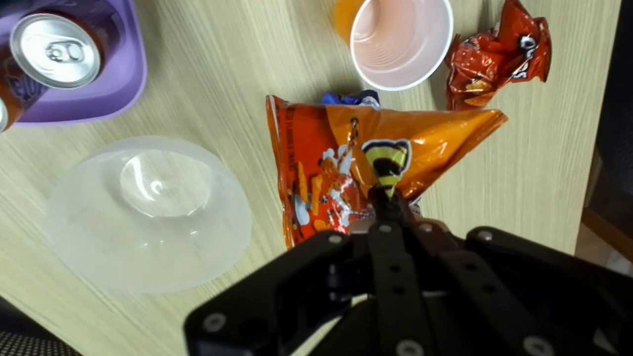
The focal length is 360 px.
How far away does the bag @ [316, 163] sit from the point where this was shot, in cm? 17.6 centimetres.
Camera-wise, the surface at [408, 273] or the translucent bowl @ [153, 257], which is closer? The surface at [408, 273].
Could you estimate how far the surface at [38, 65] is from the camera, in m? 0.262 metres.
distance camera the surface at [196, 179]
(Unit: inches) 17.9 inches.
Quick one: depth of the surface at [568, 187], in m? 0.636 metres.
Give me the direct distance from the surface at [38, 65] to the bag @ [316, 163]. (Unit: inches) 9.1 inches.
